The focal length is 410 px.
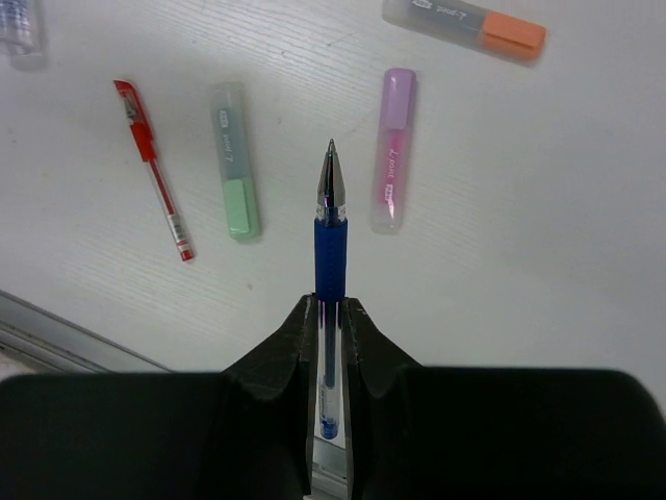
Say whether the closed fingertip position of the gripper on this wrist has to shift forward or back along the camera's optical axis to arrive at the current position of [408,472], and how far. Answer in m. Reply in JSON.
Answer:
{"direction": "back", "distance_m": 0.107}

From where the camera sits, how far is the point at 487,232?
312mm

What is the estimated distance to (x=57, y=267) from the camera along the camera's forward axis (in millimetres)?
339

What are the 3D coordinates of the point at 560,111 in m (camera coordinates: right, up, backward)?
(0.171, 0.101, -0.301)

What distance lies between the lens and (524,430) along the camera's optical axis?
3.1 centimetres

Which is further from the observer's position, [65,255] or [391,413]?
[65,255]

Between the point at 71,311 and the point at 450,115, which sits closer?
the point at 450,115

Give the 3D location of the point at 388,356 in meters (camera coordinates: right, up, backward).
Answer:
(0.013, -0.023, -0.089)

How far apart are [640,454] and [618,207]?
339 mm

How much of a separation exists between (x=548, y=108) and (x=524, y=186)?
0.195 ft

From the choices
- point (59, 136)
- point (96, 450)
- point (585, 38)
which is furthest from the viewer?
point (59, 136)

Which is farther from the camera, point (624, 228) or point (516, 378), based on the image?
point (624, 228)

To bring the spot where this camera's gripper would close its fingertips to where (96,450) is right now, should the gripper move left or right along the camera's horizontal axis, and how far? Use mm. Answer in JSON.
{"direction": "left", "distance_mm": 17}

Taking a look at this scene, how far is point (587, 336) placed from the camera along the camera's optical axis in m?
0.314

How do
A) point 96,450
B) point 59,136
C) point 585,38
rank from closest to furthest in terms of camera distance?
point 96,450, point 585,38, point 59,136

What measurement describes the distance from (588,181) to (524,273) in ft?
0.270

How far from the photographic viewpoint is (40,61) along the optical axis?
324 mm

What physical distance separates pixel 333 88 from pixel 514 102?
0.135 m

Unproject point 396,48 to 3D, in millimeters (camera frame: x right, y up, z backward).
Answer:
(51, 149, -304)

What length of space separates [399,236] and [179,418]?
0.293m

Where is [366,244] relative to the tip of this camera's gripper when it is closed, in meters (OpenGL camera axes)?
(0.029, 0.024, -0.170)

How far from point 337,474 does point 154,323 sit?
0.198 m

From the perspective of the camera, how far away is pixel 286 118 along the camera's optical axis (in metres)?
0.315

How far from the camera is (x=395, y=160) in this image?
0.300 meters

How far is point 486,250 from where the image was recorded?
31.3 cm

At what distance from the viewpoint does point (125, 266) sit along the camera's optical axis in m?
0.334

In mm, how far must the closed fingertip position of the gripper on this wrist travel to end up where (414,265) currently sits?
182
